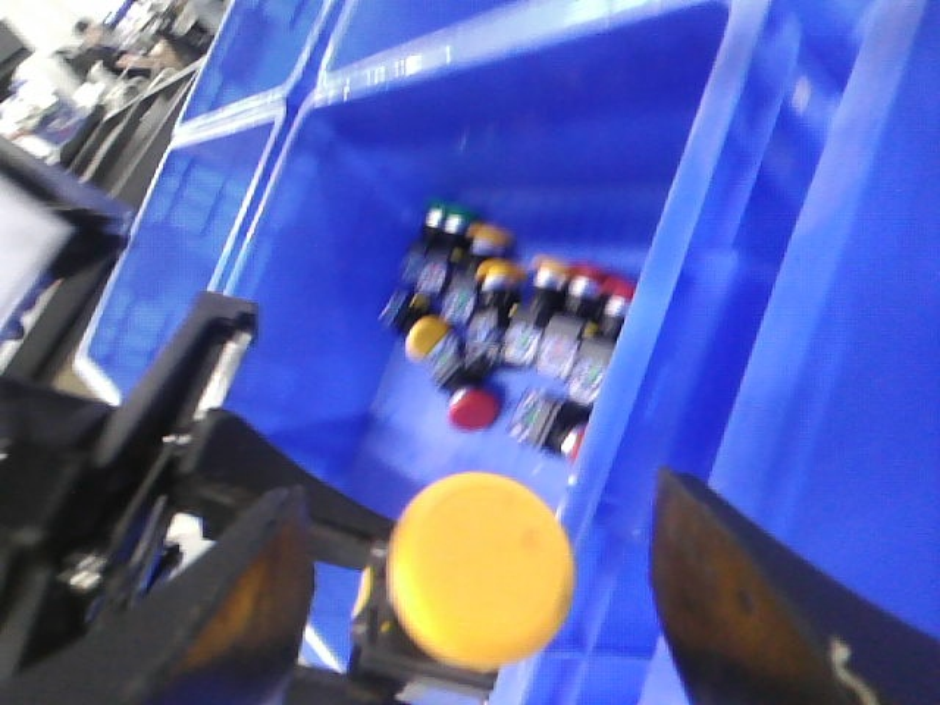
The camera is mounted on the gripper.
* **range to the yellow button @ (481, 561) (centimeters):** 11.6
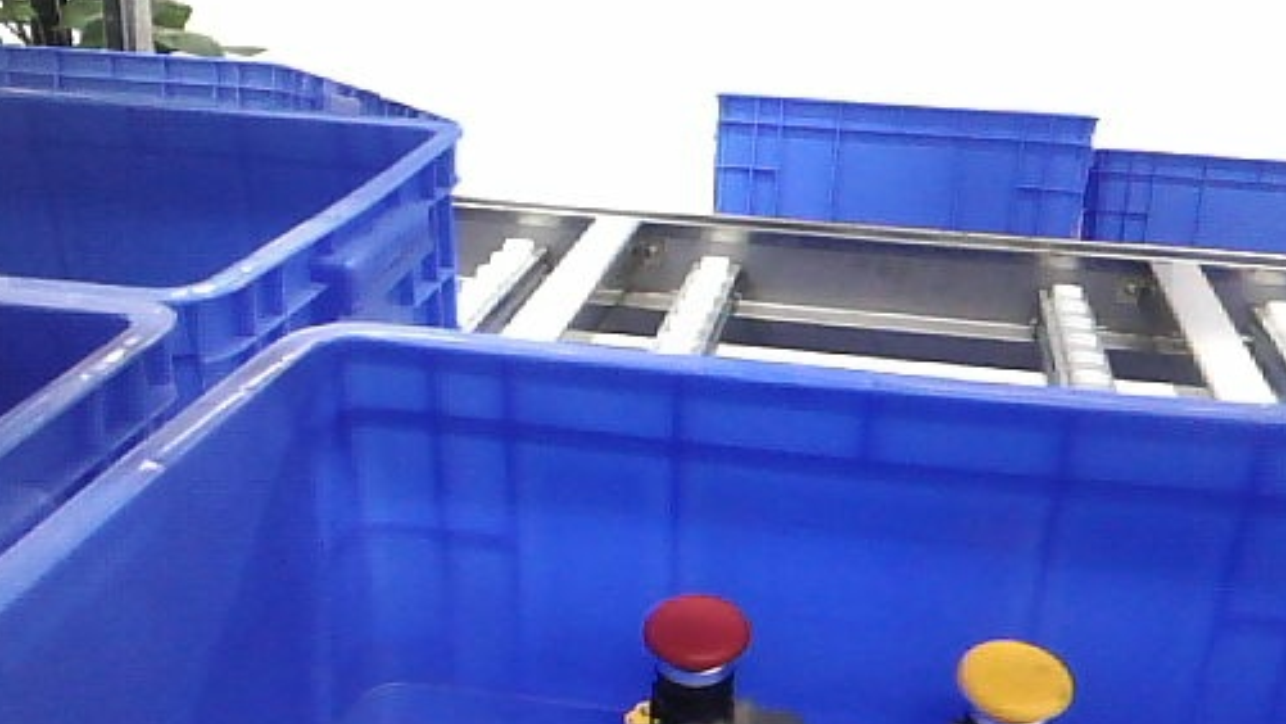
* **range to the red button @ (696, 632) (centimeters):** 43.5
